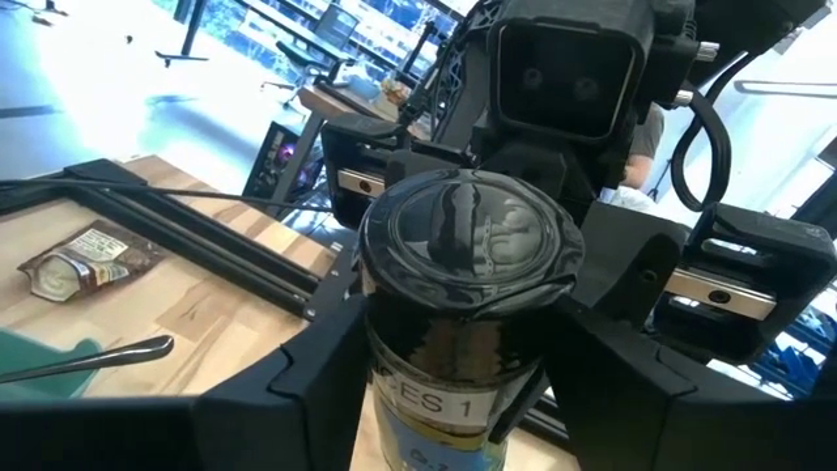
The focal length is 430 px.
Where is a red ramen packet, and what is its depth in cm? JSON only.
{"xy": [100, 262], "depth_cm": 40.4}
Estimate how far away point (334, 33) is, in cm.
388.2
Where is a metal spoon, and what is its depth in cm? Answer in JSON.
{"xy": [152, 348], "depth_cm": 28.3}
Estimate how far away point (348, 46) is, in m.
3.873
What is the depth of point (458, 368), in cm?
8.0
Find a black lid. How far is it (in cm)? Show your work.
Pixel: (468, 237)
Edges: (361, 240), (581, 240)
Size in the image = 581 − 361 = 220 px
Physical size ≈ 4.4 cm
Depth = focal length × physical size / size in the image = 430 × 4.4 / 220 = 8.6 cm
